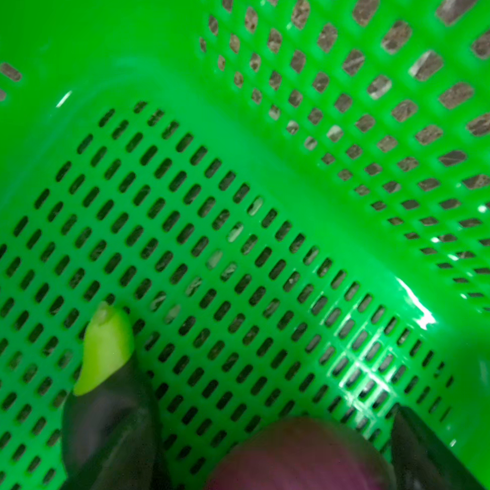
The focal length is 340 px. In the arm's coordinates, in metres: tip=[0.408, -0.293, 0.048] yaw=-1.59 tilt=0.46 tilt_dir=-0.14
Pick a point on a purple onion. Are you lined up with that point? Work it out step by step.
Purple onion: pixel (297, 480)
Spot straight below the gripper: (262, 380)
Error right in the image ≈ 0.007 m
Error up in the image ≈ -0.010 m
Image right, in the arm's axes = (cos(yaw), sin(yaw)) = (cos(-1.59), sin(-1.59)) = (-0.019, -1.000)
Image up, in the arm's axes = (-sin(yaw), cos(yaw)) = (1.000, -0.019)
Move = error right · image right + error up · image up = 0.007 · (-0.019, -1.000) + (-0.010) · (1.000, -0.019) = (-0.010, -0.007) m
New position = tip + move = (0.408, -0.293) + (-0.010, -0.007) = (0.398, -0.300) m
Distance to move = √((-0.010)² + (-0.007)²) = 0.012 m
Lined up (within 0.02 m)? 0.012 < 0.02, so yes
